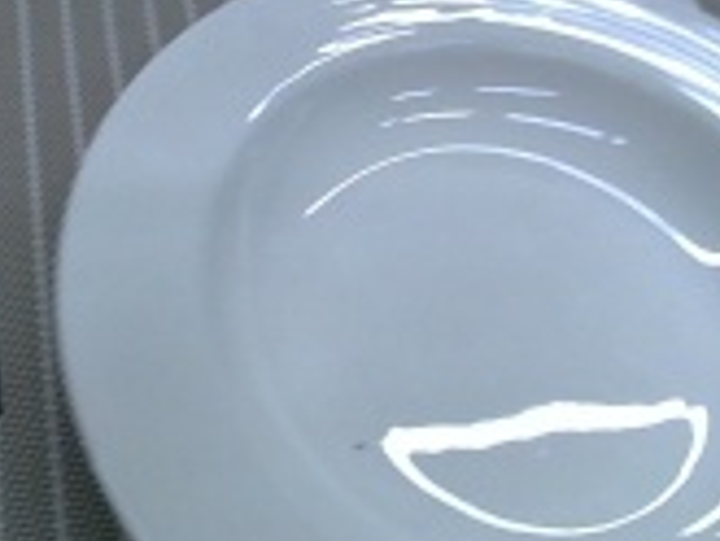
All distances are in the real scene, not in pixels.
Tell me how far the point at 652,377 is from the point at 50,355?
14.3 cm

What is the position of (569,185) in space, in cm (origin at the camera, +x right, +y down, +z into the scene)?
(5.6, -2.3, 25.9)

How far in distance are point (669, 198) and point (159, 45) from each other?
153 mm

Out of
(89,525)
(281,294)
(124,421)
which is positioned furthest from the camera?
(281,294)

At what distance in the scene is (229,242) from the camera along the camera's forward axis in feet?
0.714

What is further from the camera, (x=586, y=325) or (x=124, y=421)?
(x=586, y=325)

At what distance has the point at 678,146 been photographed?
0.846ft

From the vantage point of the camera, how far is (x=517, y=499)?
8.30 inches

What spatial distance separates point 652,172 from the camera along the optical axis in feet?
0.852

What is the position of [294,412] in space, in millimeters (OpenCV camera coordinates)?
(-15, 31, 210)

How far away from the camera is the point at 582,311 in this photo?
24.0 centimetres

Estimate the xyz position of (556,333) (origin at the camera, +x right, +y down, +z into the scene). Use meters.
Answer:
(0.047, 0.015, 0.235)

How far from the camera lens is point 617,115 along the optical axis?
262mm

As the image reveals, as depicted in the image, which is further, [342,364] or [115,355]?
[342,364]

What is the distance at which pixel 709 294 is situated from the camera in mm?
248

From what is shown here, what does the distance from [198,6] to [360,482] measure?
16.3 centimetres

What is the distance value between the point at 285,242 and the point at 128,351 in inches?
2.26

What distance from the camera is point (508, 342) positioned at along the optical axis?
9.12 inches

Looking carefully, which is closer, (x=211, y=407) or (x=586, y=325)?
(x=211, y=407)

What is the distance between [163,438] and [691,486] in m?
0.118

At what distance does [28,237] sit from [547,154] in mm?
140

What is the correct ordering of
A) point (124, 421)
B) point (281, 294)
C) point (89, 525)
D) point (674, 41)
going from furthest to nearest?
point (674, 41)
point (281, 294)
point (89, 525)
point (124, 421)

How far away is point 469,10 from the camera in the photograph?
0.859ft
